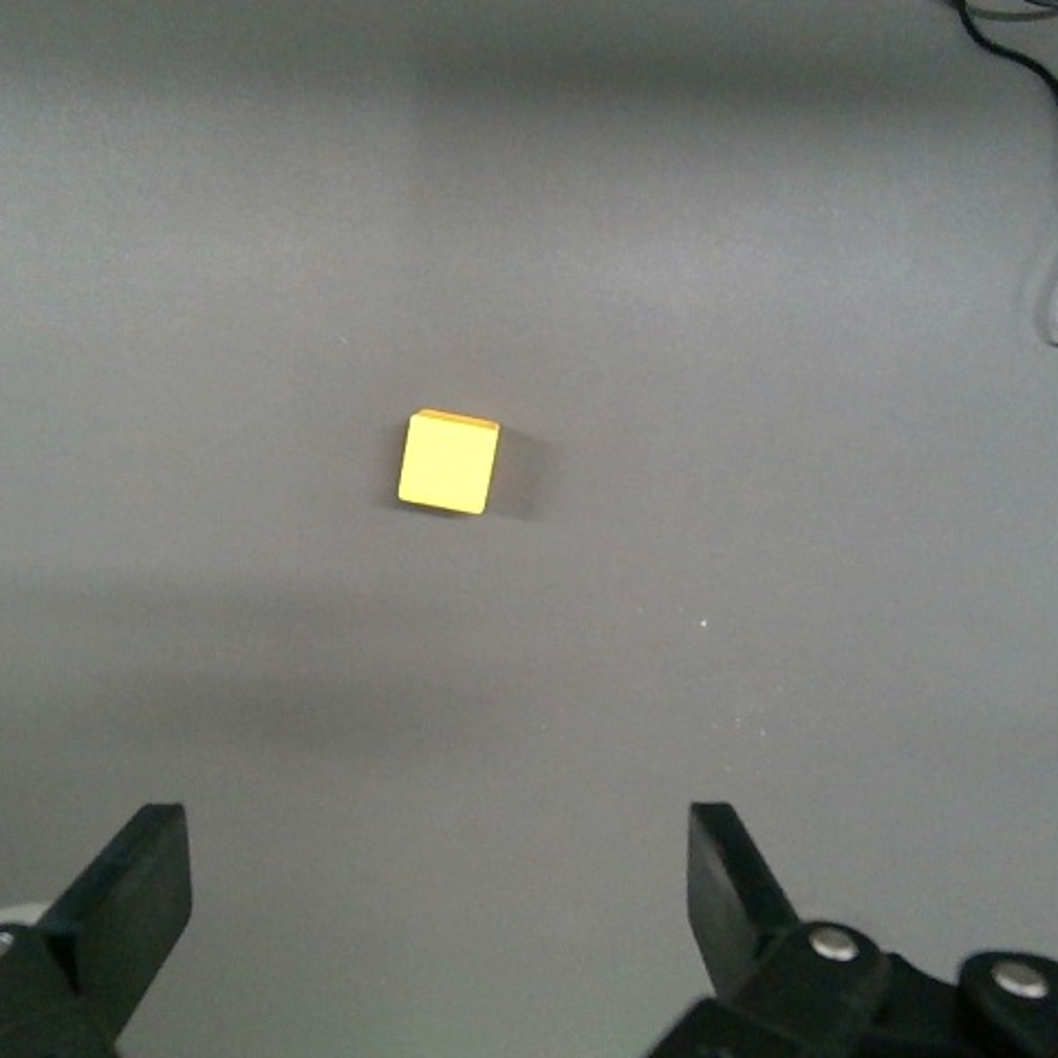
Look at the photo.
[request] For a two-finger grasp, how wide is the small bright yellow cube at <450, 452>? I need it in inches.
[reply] about 1.9 in
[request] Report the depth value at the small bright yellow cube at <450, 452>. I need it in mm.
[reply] about 486 mm
